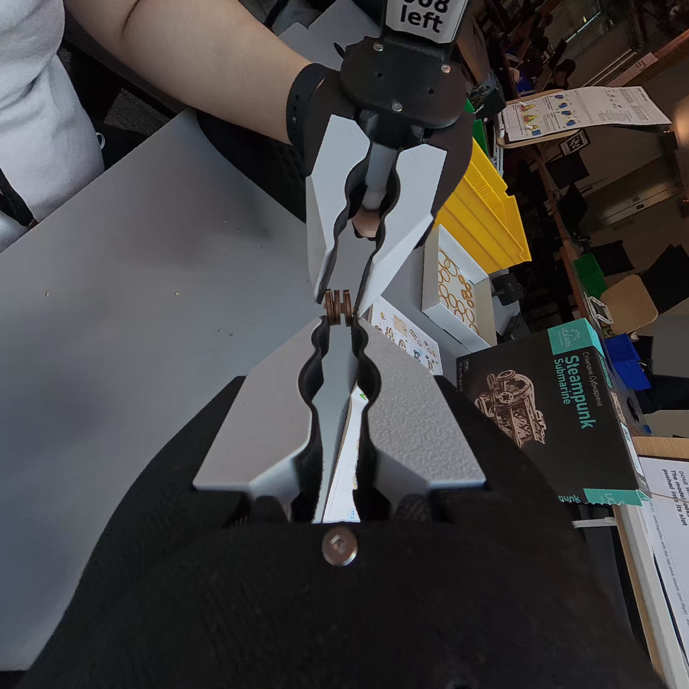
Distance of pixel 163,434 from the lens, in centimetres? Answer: 18.7 cm
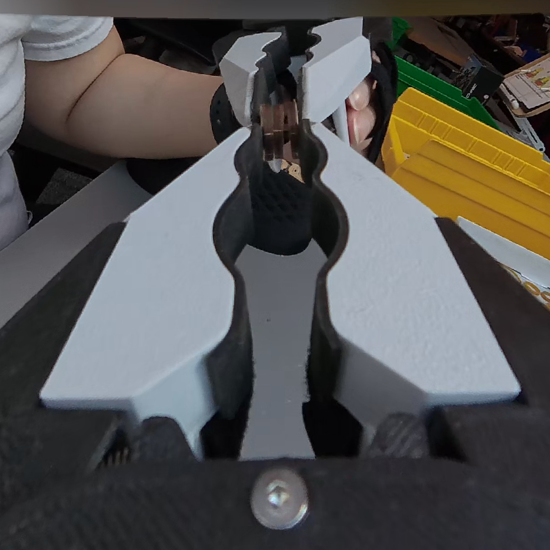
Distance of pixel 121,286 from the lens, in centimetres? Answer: 8.4 cm
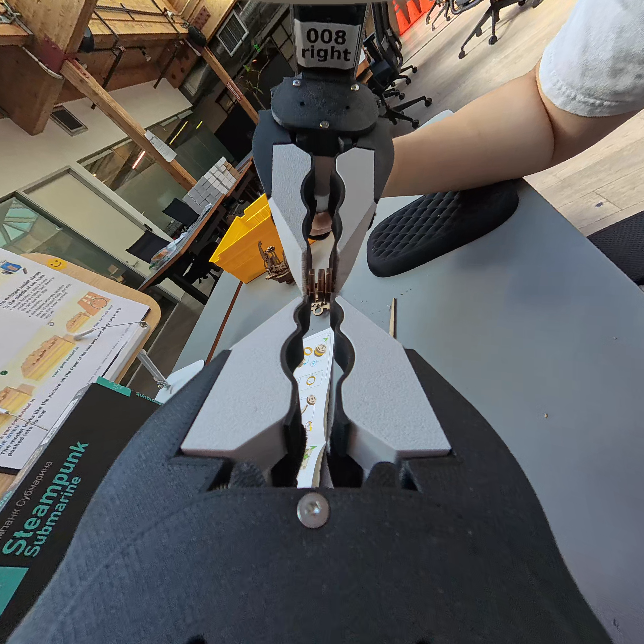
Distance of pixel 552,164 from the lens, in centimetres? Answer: 30.4 cm
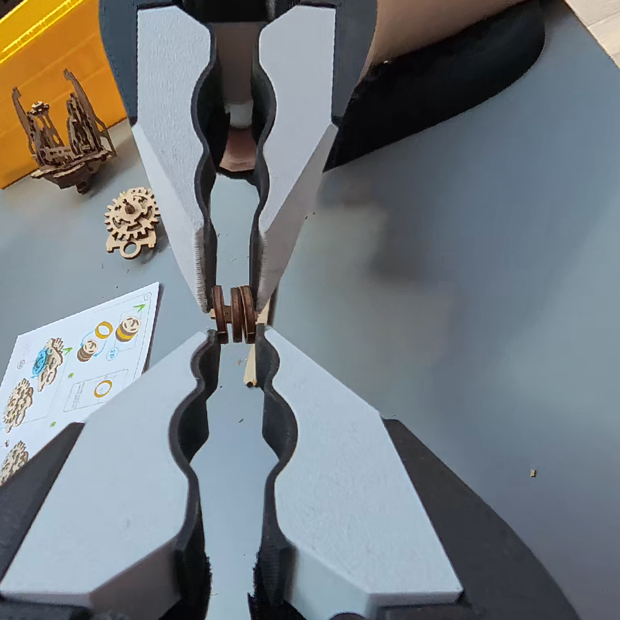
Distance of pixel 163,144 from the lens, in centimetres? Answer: 15.2 cm
